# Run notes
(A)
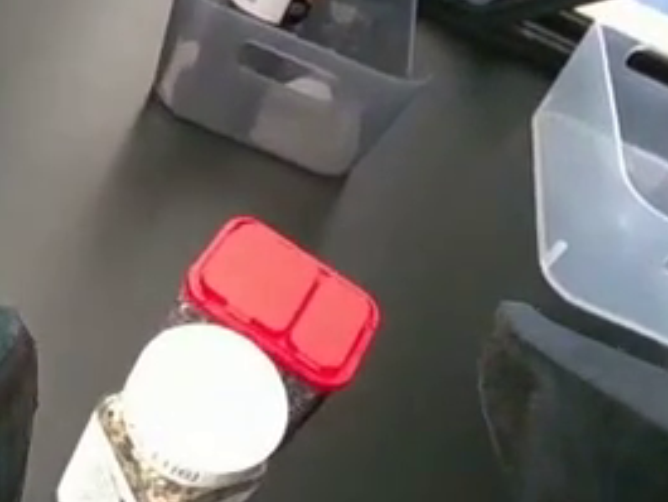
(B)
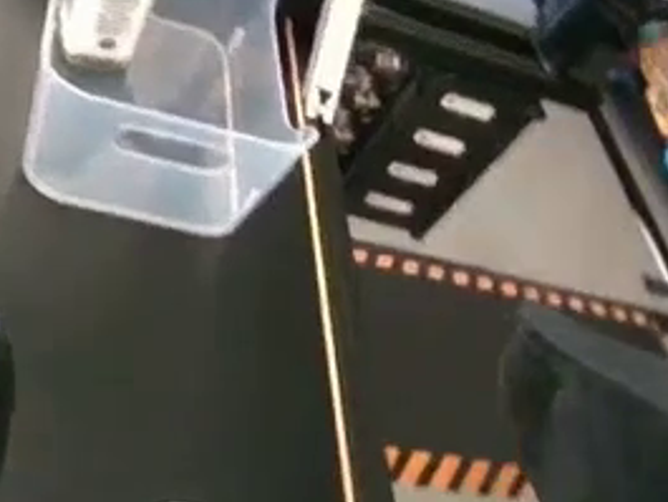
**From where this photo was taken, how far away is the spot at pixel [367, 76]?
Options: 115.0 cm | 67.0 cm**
67.0 cm

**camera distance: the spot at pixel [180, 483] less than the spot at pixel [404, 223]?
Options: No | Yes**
Yes

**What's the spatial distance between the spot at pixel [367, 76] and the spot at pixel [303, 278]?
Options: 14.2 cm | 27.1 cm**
27.1 cm

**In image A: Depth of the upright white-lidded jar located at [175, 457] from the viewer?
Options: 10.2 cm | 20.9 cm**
20.9 cm

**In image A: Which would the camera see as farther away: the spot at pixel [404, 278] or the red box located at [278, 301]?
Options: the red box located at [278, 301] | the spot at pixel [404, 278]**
the spot at pixel [404, 278]

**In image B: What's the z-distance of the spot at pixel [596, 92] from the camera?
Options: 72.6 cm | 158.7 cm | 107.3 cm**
72.6 cm

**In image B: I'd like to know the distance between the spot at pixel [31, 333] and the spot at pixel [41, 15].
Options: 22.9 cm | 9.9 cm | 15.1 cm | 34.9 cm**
22.9 cm

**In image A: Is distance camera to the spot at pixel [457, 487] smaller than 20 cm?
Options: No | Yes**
No

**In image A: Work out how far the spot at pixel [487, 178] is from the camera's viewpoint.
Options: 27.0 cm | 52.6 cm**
52.6 cm

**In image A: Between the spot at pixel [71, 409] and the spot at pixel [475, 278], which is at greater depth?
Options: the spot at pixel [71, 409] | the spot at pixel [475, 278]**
the spot at pixel [475, 278]

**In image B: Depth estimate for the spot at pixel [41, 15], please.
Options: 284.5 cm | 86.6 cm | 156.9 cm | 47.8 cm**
47.8 cm

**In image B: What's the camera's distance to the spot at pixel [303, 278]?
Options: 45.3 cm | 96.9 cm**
45.3 cm

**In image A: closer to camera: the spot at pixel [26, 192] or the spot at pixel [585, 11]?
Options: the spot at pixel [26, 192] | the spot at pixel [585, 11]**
the spot at pixel [26, 192]

